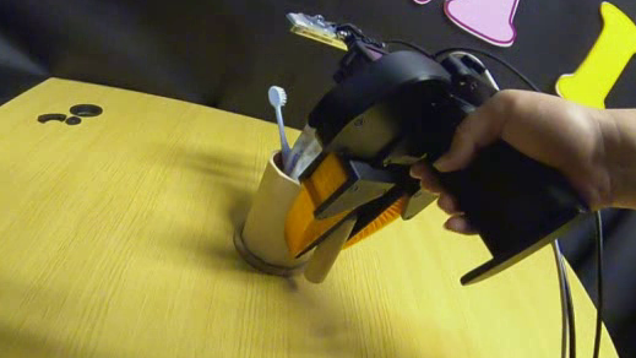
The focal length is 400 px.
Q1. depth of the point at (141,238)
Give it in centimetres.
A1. approx. 33.7 cm

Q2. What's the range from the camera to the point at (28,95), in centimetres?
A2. approx. 52.6 cm

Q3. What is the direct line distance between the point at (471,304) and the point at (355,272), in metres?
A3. approx. 0.176 m

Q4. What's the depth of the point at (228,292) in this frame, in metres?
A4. approx. 0.321 m

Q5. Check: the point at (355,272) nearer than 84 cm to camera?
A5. yep

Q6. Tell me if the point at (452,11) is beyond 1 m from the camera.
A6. nope

